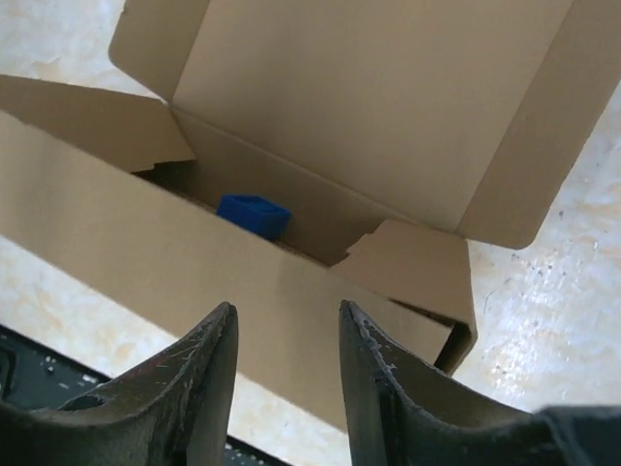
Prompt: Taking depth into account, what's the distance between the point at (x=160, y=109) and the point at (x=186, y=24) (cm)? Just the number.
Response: 7.3

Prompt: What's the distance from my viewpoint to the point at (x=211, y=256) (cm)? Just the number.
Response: 18.6

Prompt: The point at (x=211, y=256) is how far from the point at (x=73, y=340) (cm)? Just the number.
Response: 31.6

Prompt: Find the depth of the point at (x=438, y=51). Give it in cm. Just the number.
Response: 33.7

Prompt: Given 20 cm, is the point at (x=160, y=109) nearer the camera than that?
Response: no

